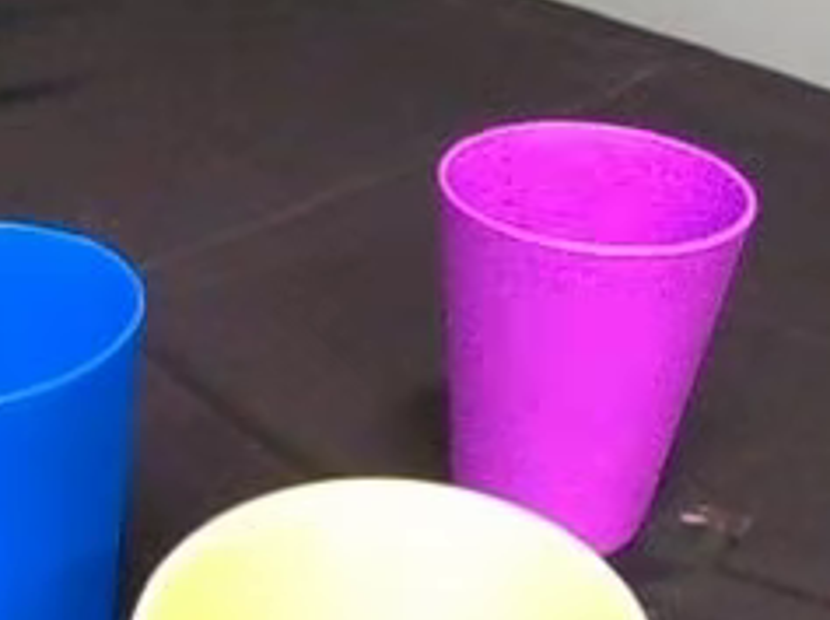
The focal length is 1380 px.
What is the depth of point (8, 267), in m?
0.265
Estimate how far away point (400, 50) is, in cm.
58.8
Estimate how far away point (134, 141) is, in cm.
50.2
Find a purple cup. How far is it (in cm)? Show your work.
Pixel: (614, 267)
Edge pixels: (445, 274), (698, 365)
Size in the image = sqrt((698 - 445)**2 + (365 - 274)**2) = 269 px
Physical size ~ 5.4 cm
Distance = focal length * physical size / size in the image = 1380 * 5.4 / 269 = 27.7 cm
